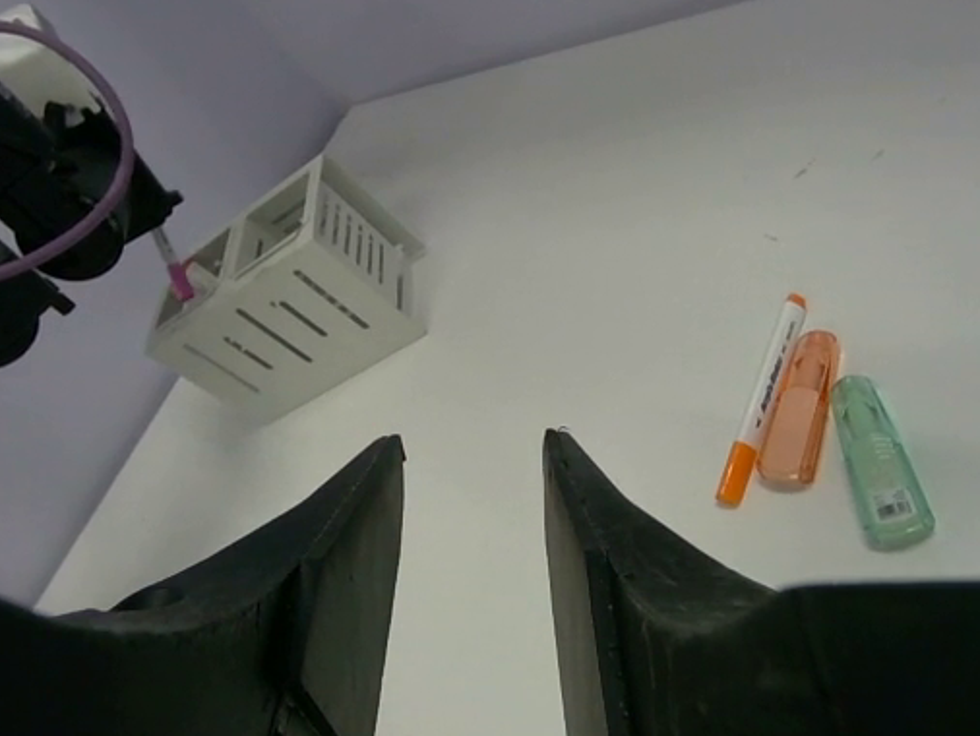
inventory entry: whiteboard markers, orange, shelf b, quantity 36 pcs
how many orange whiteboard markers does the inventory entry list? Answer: the entry lists 36 pcs.
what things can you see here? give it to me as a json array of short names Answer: ["white slotted holder", "orange and white marker", "translucent orange highlighter", "translucent green highlighter", "pink-tipped pen", "black gripper fingers", "purple cable", "white table"]
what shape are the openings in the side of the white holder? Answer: they're long, narrow slots.
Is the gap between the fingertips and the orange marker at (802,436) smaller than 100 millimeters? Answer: no
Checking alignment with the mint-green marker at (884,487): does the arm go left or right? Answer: right
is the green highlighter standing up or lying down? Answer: it's lying down on the table.
